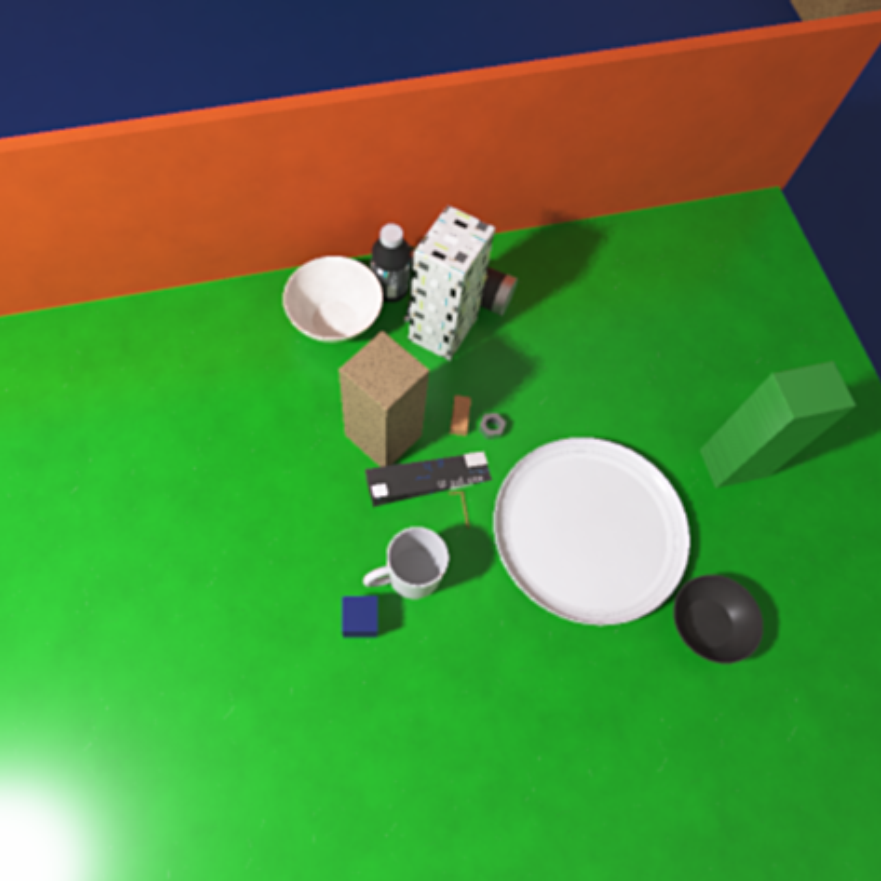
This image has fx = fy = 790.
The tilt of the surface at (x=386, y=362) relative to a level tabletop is 0°.
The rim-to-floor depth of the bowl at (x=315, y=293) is 60 millimetres.
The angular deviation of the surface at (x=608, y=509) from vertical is 90°.
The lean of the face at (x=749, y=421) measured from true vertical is 0°.
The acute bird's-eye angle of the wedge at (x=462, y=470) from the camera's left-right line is 15°.
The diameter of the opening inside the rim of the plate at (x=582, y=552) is 257 millimetres.
